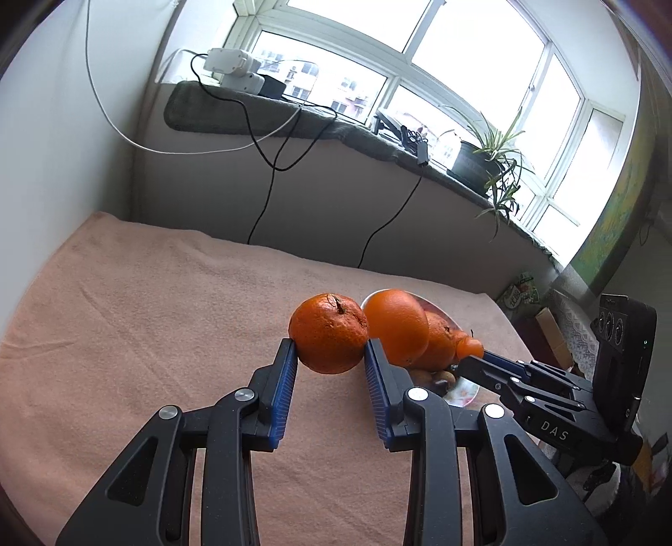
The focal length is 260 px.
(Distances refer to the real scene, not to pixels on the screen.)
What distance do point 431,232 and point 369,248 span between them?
16.3cm

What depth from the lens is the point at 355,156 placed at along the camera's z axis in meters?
0.430

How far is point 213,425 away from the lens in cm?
6.3

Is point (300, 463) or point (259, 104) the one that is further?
point (259, 104)

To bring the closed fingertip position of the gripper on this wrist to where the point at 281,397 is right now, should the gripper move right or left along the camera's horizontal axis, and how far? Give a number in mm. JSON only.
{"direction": "left", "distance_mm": 17}

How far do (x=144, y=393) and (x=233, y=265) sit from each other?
0.187 m

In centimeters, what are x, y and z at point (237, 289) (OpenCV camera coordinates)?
(-10.4, 1.1, 27.5)

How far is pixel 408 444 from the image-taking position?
67 mm

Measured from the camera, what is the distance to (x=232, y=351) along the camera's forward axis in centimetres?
21.7

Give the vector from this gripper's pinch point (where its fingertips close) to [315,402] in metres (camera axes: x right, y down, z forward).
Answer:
(-0.014, 0.074, 0.080)

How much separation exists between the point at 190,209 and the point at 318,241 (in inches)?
10.40

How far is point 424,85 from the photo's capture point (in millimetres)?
942

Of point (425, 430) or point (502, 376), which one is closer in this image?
point (425, 430)

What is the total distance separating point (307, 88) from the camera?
0.969m

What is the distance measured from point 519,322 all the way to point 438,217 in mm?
636

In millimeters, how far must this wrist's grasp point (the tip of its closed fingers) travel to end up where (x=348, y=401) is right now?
123

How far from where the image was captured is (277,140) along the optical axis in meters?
0.382

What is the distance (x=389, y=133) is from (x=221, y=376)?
2.821ft

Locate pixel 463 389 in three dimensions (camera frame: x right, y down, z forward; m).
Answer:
(0.155, 0.129, 0.255)

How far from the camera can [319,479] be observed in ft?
0.501

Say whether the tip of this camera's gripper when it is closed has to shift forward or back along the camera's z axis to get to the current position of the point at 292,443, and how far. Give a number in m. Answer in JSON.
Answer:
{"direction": "forward", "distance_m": 0.041}

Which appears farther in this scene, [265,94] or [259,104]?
[265,94]

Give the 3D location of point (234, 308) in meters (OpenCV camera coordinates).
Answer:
(-0.101, 0.030, 0.254)

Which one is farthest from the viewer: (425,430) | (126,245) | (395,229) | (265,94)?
(395,229)

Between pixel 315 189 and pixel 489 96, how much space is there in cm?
148.2

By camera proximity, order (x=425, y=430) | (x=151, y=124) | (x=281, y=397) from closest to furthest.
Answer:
(x=425, y=430) < (x=281, y=397) < (x=151, y=124)

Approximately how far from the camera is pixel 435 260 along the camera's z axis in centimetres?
64.4
